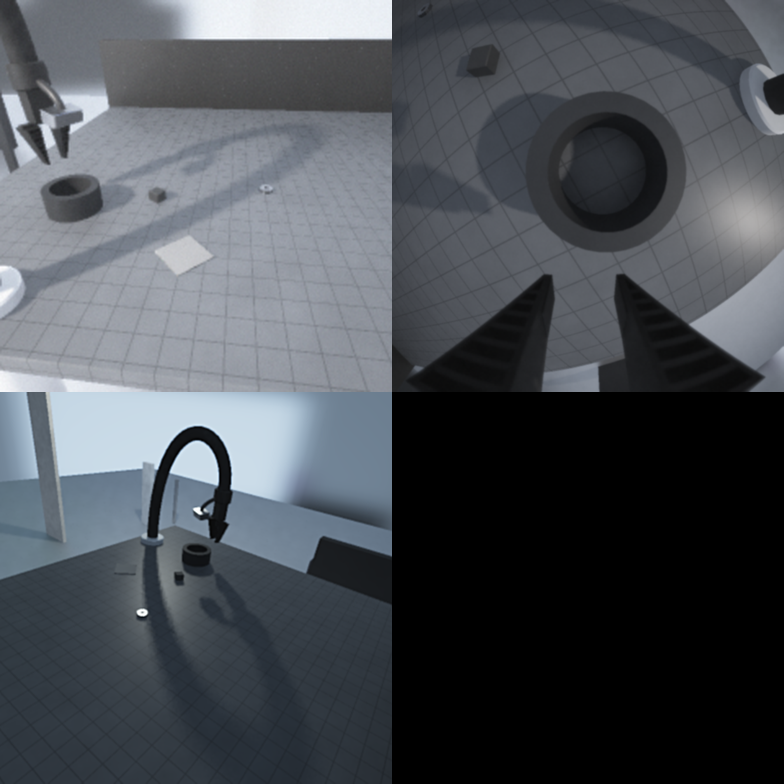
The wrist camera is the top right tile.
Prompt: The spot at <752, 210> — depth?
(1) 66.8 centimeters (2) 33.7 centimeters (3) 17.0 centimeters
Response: (3) 17.0 centimeters

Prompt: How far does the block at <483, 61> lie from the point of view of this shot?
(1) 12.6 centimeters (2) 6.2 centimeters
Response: (1) 12.6 centimeters

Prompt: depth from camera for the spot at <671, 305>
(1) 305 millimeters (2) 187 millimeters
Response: (2) 187 millimeters

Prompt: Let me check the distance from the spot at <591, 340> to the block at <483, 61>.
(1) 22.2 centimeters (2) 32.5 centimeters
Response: (2) 32.5 centimeters

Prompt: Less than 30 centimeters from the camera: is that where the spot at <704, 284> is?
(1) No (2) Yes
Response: (2) Yes

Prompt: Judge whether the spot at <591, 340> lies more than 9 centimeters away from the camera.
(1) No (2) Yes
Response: (2) Yes

